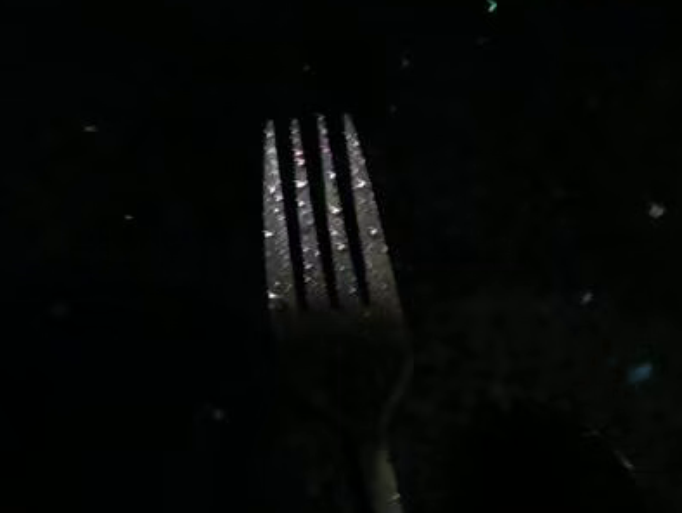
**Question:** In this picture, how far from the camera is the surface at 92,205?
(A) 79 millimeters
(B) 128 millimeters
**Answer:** B

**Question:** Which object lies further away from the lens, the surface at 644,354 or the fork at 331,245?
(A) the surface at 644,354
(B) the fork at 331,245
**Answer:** A

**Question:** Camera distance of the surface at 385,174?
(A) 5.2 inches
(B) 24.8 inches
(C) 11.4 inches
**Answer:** A

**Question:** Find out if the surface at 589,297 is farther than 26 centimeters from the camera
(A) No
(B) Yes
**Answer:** A

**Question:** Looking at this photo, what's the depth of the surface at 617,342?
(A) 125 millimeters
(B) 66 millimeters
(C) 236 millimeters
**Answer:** A

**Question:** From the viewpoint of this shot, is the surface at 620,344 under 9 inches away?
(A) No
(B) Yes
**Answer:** B

